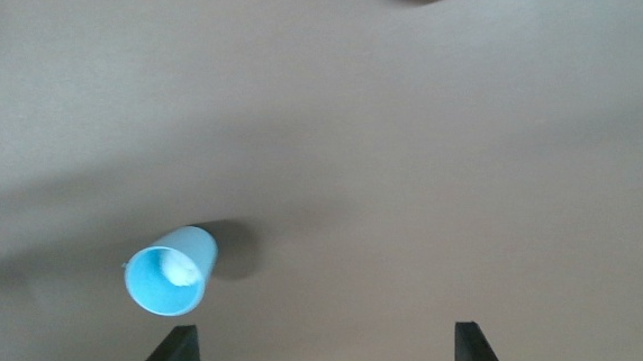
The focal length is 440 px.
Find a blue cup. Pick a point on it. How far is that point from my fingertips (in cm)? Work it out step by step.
Where the fingertips would meet: pixel (329, 328), depth ≈ 16.4 cm
Blue cup: pixel (169, 272), depth ≈ 47.4 cm
Forward = object depth - fingertip depth = 47.4 - 16.4 = 31.0 cm
Right of the fingertips ≈ -19.6 cm
Down from the fingertips ≈ 5.2 cm
Straight-line distance = sqrt(forward^2 + right^2 + down^2) = sqrt(31.0^2 + (-19.6)^2 + 5.2^2) = 37.0 cm
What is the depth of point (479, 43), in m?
0.456
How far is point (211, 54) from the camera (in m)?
0.459
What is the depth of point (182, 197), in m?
0.500
